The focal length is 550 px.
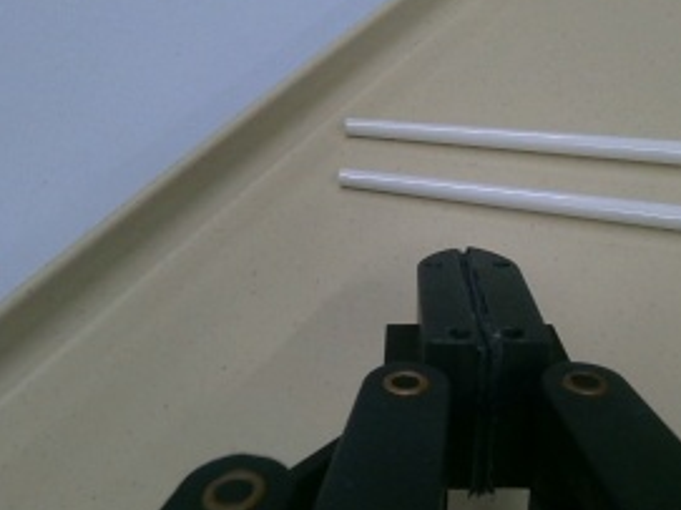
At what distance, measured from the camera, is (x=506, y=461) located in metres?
0.064

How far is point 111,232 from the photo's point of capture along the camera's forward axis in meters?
0.127

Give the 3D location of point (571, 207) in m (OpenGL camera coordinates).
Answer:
(0.055, 0.011, -0.125)

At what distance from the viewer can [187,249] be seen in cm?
13.3

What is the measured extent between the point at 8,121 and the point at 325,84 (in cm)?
8.8

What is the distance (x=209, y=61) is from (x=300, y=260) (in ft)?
0.242

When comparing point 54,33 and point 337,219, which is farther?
point 54,33

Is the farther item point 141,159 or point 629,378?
point 141,159

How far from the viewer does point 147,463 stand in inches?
4.39

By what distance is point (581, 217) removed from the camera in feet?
0.411

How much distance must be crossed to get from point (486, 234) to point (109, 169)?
98mm

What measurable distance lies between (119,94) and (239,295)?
76 mm

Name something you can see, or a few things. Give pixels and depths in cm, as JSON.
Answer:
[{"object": "chopsticks", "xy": [629, 149], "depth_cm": 13.0}]

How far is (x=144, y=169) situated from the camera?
14.8 cm

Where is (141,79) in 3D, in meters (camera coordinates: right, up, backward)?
(-0.056, 0.050, -0.164)

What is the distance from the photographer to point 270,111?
140 millimetres

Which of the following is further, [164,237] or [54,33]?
[54,33]

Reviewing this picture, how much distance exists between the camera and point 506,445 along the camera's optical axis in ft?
0.208
